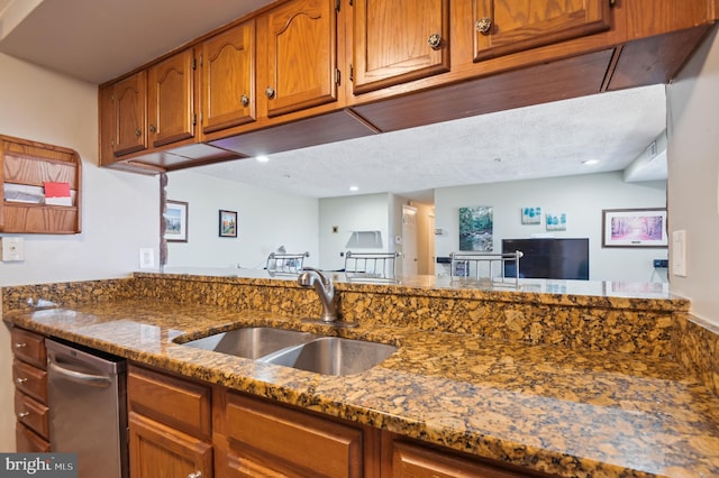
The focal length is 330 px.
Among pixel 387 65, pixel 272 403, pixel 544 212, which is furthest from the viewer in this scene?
pixel 544 212

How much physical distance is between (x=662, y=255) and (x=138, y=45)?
626cm

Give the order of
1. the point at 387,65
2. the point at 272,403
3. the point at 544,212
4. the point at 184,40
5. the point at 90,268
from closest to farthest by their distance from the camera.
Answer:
the point at 272,403
the point at 387,65
the point at 184,40
the point at 90,268
the point at 544,212

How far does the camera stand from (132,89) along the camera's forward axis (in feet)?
5.68

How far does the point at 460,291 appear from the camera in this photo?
1135 mm

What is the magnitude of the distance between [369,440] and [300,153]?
3.39 m

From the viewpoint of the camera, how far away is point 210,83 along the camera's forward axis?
1.42 metres

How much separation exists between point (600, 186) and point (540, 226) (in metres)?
0.97

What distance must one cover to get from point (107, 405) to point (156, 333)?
0.26 meters

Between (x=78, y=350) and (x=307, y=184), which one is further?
(x=307, y=184)

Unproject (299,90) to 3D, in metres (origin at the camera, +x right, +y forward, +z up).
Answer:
(-0.21, 1.19, 0.53)

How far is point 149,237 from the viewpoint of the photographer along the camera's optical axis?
2178mm

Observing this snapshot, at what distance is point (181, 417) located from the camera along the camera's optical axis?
94 centimetres

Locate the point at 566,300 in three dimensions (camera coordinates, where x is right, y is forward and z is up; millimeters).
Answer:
(612, 982, -181)

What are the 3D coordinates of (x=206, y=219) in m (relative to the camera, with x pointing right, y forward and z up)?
(-2.27, 4.93, 0.29)

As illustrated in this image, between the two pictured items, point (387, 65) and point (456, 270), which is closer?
point (387, 65)

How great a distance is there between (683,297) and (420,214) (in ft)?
25.2

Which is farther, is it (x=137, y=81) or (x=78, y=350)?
(x=137, y=81)

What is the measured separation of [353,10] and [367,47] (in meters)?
0.15

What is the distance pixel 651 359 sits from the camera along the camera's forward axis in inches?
34.6

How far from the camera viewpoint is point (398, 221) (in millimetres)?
7062

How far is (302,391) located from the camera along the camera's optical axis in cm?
70

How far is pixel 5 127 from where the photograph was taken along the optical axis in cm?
159
